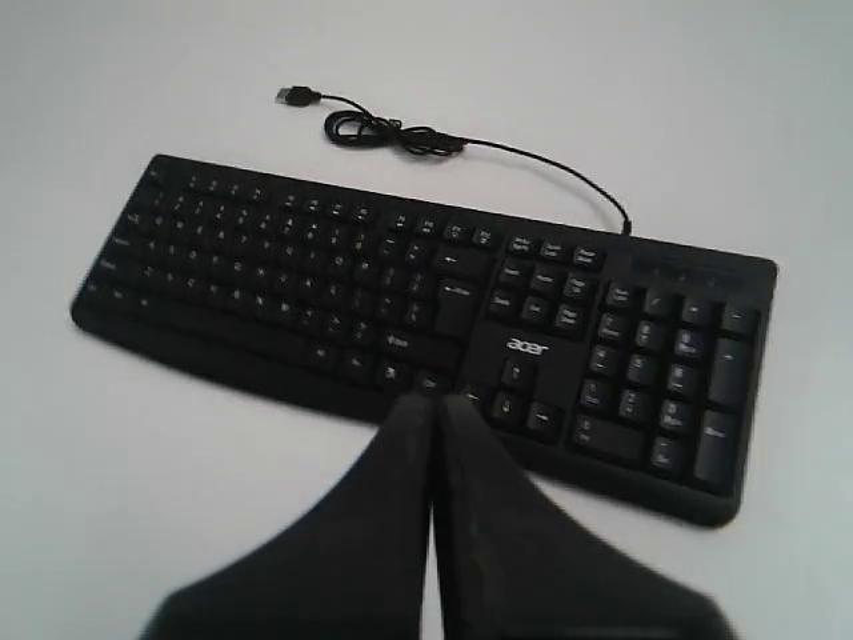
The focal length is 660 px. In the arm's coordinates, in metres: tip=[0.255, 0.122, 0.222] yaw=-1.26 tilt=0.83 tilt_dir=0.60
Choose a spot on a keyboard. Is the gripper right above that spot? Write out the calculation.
Keyboard: pixel (605, 350)
Where the gripper would land: (563, 554)
Offset right in the image: about 0.031 m
Offset up in the image: about 0.098 m
Image right, in the arm's axes = (cos(yaw), sin(yaw)) = (cos(-1.26), sin(-1.26)) = (0.306, -0.952)
Image up, in the arm's axes = (-sin(yaw), cos(yaw)) = (0.952, 0.306)
Move = offset right * image right + offset up * image up = 0.031 * (0.306, -0.952) + 0.098 * (0.952, 0.306) = (0.103, 0.000) m
Goal = tip + move = (0.255, 0.122) + (0.103, 0.000) = (0.358, 0.122) m
Length of the move = sqrt(0.103^2 + 0.000^2) = 0.103 m
Lined up (within 0.02 m)? 0.103 >= 0.02, so no
